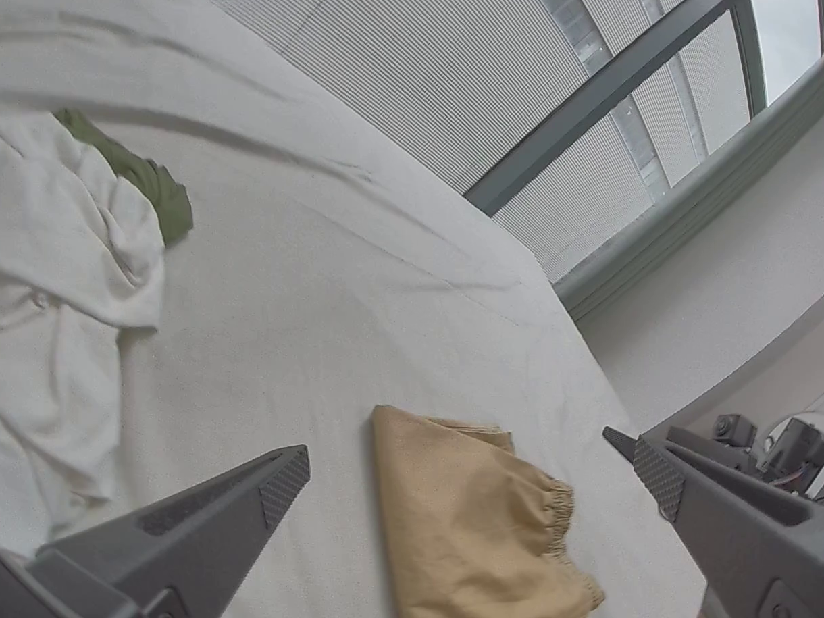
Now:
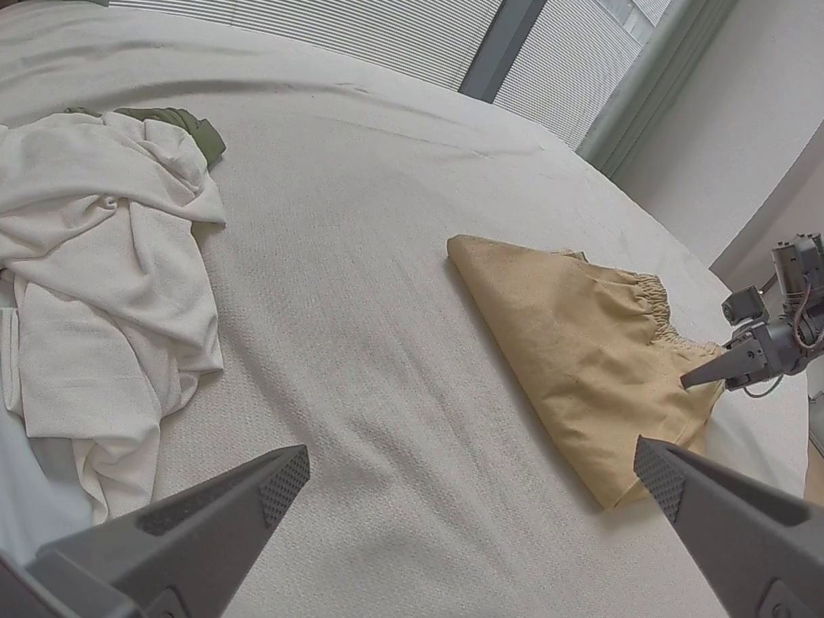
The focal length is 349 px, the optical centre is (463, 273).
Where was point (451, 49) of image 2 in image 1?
[476, 149]
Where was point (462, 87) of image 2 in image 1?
[470, 191]
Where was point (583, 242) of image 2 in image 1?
[518, 412]
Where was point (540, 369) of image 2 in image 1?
[417, 579]
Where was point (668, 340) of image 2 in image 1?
[556, 557]
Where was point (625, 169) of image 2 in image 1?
[597, 313]
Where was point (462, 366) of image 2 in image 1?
[337, 549]
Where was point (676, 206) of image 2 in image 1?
[634, 365]
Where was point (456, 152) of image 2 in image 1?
[429, 280]
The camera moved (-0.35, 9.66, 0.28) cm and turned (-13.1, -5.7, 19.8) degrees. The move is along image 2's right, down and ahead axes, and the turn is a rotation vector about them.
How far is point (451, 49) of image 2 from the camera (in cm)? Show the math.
Same point in image 1: (476, 149)
Lens distortion: too large to triangulate
Estimated depth ≈ 123.8 cm
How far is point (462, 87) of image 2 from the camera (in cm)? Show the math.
Same point in image 1: (470, 191)
Lens distortion: too large to triangulate
Estimated depth ≈ 138.0 cm
